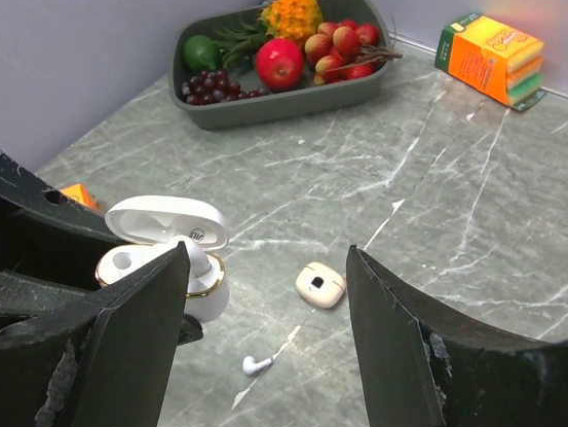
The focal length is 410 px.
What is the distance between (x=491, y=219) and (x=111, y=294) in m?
0.50

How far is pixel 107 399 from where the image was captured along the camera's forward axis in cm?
8.2

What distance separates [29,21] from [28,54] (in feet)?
0.15

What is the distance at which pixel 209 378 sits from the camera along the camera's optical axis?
440mm

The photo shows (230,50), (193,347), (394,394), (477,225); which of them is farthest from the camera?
(230,50)

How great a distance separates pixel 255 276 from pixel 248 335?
7.4cm

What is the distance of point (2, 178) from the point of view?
6.78 inches

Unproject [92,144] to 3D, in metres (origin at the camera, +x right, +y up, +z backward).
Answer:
(-0.324, 0.117, -0.677)

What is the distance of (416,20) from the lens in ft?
2.30

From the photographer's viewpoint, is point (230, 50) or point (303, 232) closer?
point (303, 232)

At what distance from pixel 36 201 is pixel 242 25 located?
61.2 cm

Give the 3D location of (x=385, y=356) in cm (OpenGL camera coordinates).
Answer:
(2.3, -3.3, -9.2)

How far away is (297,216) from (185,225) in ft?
1.25

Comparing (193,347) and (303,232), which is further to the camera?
(303,232)

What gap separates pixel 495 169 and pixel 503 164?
0.01m

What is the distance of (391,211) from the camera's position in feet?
1.72

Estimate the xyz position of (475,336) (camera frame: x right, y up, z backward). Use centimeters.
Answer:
(3.3, -2.1, -7.0)

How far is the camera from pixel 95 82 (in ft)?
2.28

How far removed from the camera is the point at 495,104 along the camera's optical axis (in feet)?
1.98

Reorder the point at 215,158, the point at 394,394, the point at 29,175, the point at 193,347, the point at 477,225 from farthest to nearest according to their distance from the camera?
the point at 215,158, the point at 477,225, the point at 193,347, the point at 29,175, the point at 394,394

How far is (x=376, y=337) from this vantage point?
3.99 inches

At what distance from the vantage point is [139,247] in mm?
172

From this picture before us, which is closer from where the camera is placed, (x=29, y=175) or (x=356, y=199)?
(x=29, y=175)
